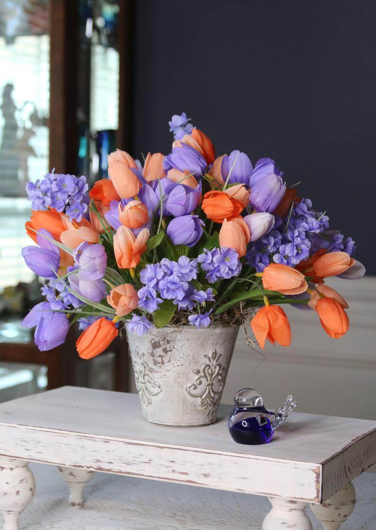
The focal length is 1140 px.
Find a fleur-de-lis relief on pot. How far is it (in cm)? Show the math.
Position in the image: (208, 381)
Edges: (201, 407), (215, 349)
Apparent size = √((215 − 201)² + (407 − 349)²) = 60 px
True size ≈ 7.8 cm
Distance from the camera = focal length × true size / apparent size = 1140 × 7.8 / 60 = 148.2 cm
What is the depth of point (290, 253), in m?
1.390
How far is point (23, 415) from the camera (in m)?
1.550
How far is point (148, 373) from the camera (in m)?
1.474
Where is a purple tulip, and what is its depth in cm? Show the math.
Position in the image: (42, 255)
Edges: (40, 228), (45, 277)
Apparent size = √((45 − 40)² + (277 − 228)²) = 49 px
True size ≈ 6.2 cm
Distance from the camera = focal length × true size / apparent size = 1140 × 6.2 / 49 = 144.2 cm
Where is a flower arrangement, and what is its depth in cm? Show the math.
Position in the image: (180, 248)
Edges: (22, 251), (353, 248)
Apparent size = √((353 − 22)² + (251 − 248)²) = 331 px
True size ≈ 41.1 cm
Distance from the camera = focal length × true size / apparent size = 1140 × 41.1 / 331 = 141.6 cm
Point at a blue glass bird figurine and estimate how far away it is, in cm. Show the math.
Position in the image: (255, 417)
Edges: (228, 426), (297, 404)
Apparent size = √((297 − 228)² + (426 − 404)²) = 72 px
True size ≈ 9.0 cm
Distance from the camera = focal length × true size / apparent size = 1140 × 9.0 / 72 = 142.5 cm
